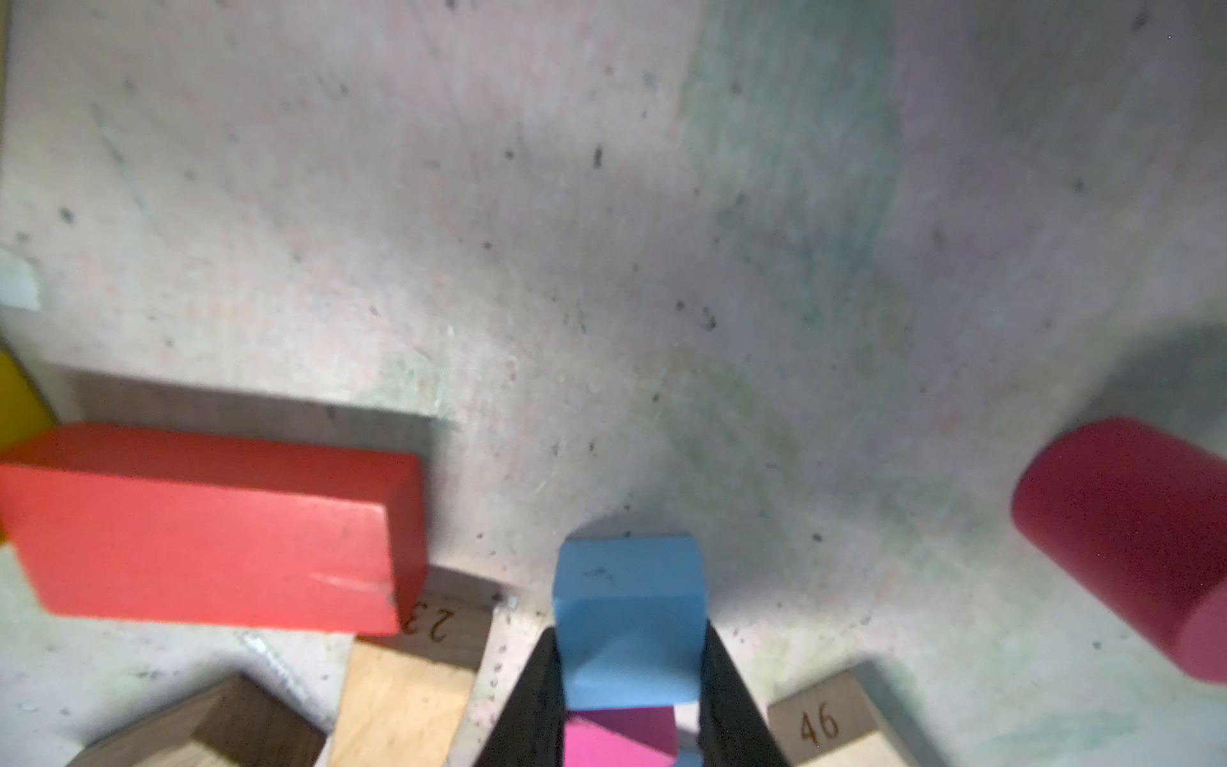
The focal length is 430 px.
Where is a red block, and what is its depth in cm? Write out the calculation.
Position in the image: (199, 532)
Edges: (206, 624), (218, 436)
Span in the image = √((218 - 206)² + (624 - 436)²) = 188 px
Real span ≈ 3.1 cm
Depth = focal length · real span / span in the image = 430 · 3.1 / 188 = 7.1 cm
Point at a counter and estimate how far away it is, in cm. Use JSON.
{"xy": [599, 231], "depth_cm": 6.6}
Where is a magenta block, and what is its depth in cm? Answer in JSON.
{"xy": [611, 739], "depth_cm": 9.3}
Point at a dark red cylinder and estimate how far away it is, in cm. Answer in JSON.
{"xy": [1129, 532], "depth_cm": 7.1}
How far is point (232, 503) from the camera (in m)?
0.067
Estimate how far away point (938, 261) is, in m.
0.070
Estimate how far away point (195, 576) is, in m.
0.072
